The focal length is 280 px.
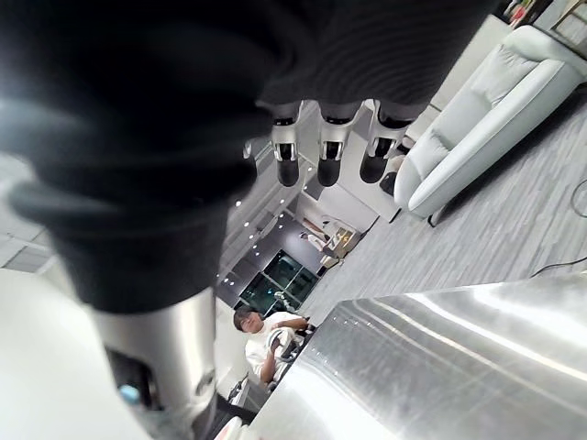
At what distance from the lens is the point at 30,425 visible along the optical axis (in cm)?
166.0

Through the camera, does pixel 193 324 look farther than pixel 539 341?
No

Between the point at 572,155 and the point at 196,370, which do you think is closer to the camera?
the point at 196,370

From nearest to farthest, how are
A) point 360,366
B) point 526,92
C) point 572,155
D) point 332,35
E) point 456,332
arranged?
point 332,35 < point 456,332 < point 360,366 < point 572,155 < point 526,92

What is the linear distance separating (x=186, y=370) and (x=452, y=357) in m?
0.27

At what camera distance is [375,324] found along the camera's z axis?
0.43 metres

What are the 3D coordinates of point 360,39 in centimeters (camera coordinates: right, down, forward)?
(1.7, -4.4, 6.4)

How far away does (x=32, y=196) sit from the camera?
52mm

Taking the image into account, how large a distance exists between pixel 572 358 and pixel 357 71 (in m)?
0.23

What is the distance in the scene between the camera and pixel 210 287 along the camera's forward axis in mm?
75

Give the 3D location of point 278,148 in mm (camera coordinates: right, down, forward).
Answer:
(-5, -47, 161)

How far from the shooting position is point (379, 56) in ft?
0.23

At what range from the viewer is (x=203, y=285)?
0.07m

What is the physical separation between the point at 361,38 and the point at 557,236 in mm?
1270

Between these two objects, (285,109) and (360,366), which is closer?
(285,109)

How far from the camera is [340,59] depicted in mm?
70

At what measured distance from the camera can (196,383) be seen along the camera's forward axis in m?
0.08

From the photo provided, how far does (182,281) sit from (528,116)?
2047 mm

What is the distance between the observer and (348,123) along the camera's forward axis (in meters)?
0.15

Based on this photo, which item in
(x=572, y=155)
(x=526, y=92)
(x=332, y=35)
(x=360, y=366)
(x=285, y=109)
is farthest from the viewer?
(x=526, y=92)

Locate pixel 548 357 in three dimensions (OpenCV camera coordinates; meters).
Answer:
(0.178, 0.087, 0.186)

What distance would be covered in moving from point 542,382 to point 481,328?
0.07 meters
